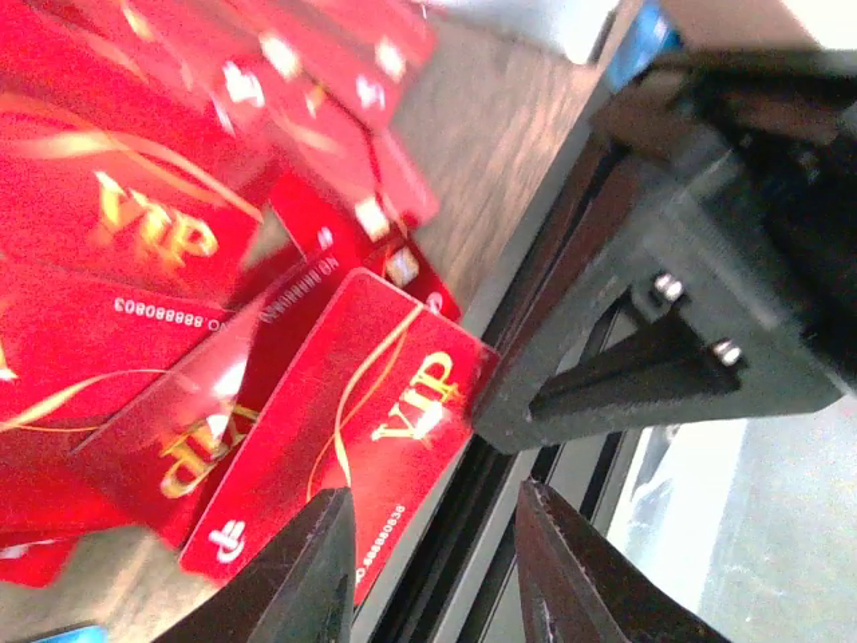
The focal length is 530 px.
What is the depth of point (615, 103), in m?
0.135
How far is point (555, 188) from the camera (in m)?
0.223
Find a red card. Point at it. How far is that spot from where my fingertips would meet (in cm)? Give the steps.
Where the fingertips would meet: pixel (437, 517), depth ≈ 9.5 cm
Red card: pixel (367, 409), depth ≈ 13.3 cm
Forward = object depth − fingertip depth = 13.3 − 9.5 = 3.8 cm
Right of the fingertips ≈ -1.7 cm
Down from the fingertips ≈ -1.4 cm
Straight-line distance = √(forward² + right² + down²) = √(3.8² + (-1.7)² + (-1.4)²) = 4.4 cm
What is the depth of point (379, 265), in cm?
16.9
